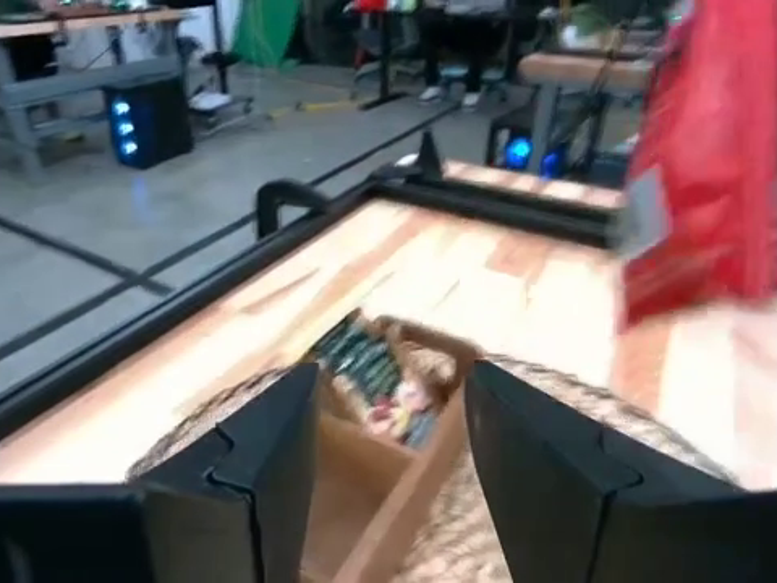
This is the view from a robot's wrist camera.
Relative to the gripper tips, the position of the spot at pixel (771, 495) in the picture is lower.
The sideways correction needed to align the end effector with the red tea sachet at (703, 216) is 60 mm right.
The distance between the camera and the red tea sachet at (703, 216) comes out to 102 mm.
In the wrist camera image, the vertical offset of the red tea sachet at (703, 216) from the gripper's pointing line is 35 mm up.
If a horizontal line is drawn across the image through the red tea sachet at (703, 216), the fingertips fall below it.
